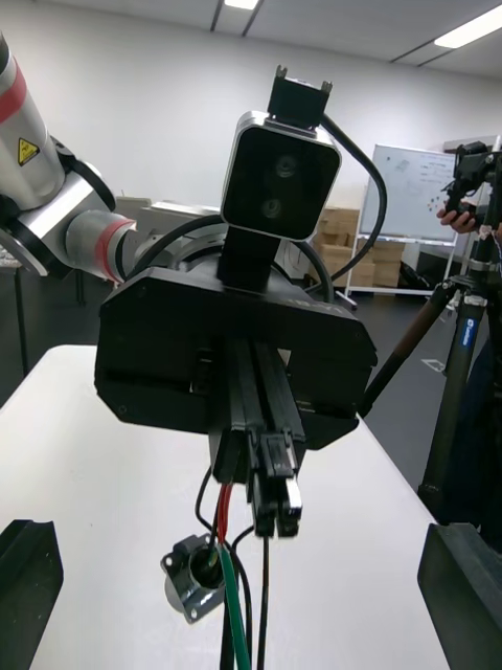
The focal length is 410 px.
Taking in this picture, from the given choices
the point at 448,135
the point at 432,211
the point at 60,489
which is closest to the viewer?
the point at 60,489

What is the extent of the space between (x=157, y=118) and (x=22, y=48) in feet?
4.494

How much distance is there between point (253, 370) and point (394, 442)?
7.778ft

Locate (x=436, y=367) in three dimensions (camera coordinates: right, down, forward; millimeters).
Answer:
(1579, 262, 3381)

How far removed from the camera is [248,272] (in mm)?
204

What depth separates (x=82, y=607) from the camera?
430 millimetres

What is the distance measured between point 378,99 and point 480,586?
559.2cm

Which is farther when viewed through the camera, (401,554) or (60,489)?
(60,489)

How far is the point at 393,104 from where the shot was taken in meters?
4.739

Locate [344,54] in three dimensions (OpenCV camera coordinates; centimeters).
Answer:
(110.3, -312.5, 451.8)

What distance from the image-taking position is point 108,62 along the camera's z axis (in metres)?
4.072

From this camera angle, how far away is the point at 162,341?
161 mm

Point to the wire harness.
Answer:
(232, 606)

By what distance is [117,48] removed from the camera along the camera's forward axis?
4.055 meters

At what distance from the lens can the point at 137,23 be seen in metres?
4.029

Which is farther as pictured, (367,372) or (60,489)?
(60,489)

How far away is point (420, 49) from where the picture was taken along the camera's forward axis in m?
4.342

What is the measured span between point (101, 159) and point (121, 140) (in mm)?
287
